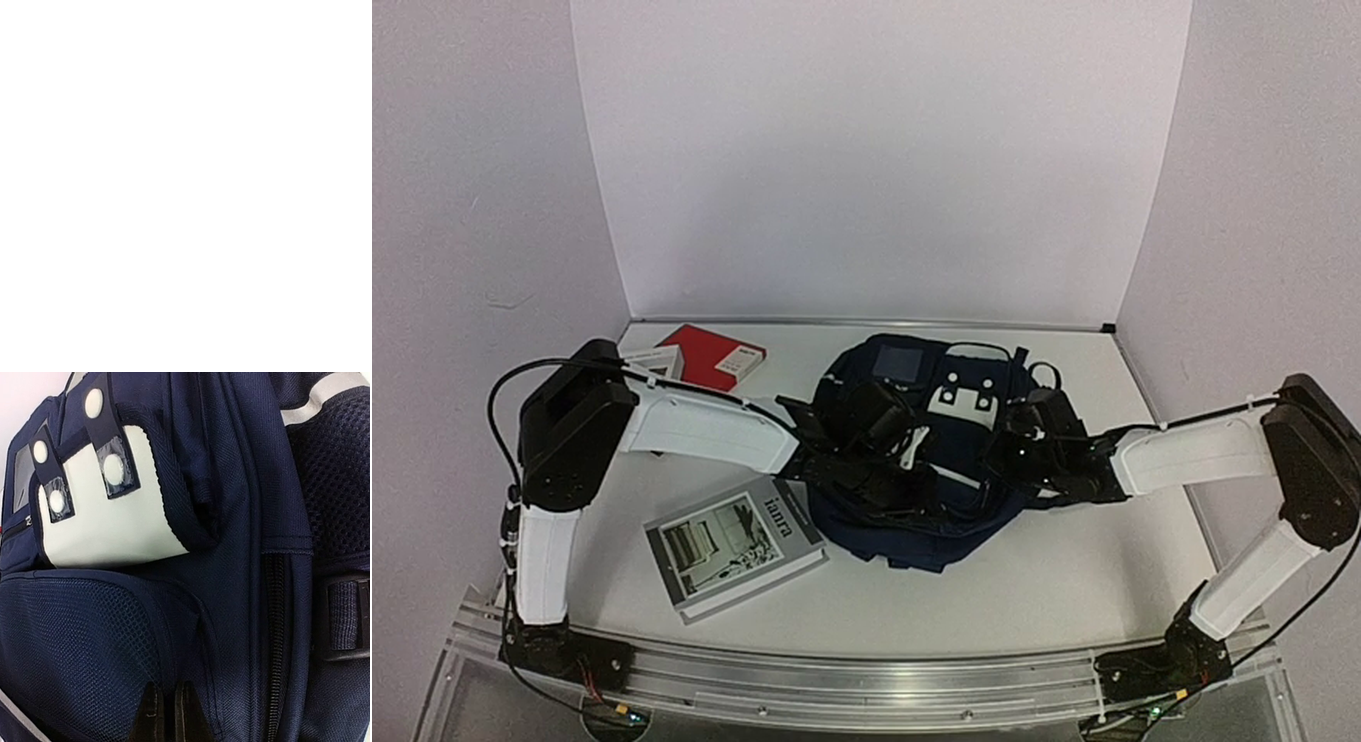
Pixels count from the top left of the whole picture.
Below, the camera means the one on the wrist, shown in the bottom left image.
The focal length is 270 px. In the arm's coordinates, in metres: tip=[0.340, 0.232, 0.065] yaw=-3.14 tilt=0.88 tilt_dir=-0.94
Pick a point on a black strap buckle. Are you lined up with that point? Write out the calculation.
Black strap buckle: pixel (357, 619)
Going straight down, the gripper lands at: (183, 690)
Offset right in the picture ≈ 0.063 m
Offset up in the picture ≈ 0.024 m
Picture right, in the arm's axes = (cos(yaw), sin(yaw)) = (cos(-3.14), sin(-3.14)) = (-1.000, -0.002)
Picture up, in the arm's axes = (-sin(yaw), cos(yaw)) = (0.002, -1.000)
Move = offset right · picture right + offset up · picture up = 0.063 · (-1.000, -0.002) + 0.024 · (0.002, -1.000) = (-0.063, -0.024) m
New position = tip + move = (0.340, 0.232) + (-0.063, -0.024) = (0.277, 0.208) m
Length of the move = √((-0.063)² + (-0.024)²) = 0.067 m
Lined up (within 0.02 m)? 0.067 ≥ 0.02, so no
